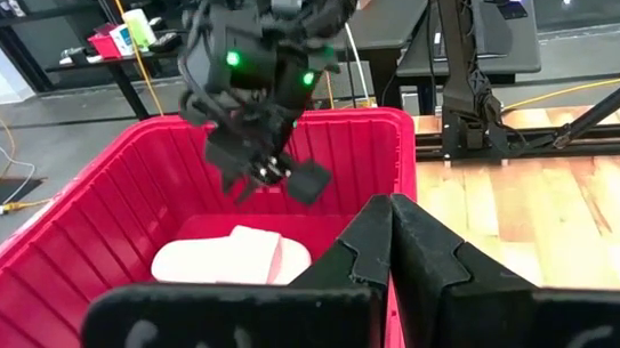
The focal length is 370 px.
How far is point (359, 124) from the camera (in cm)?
54.8
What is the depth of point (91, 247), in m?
0.486
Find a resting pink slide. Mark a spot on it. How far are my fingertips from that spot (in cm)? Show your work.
Where the fingertips would meet: at (389, 211), depth: about 11.0 cm
Resting pink slide: at (251, 257), depth: about 53.1 cm
Ahead = object depth - fingertip depth = 53.1 - 11.0 = 42.1 cm
Right of the fingertips: about -15.9 cm
Down from the fingertips: about 14.1 cm
Total distance = sqrt(ahead^2 + right^2 + down^2) = sqrt(42.1^2 + (-15.9)^2 + 14.1^2) = 47.2 cm
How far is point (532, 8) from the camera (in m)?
1.219
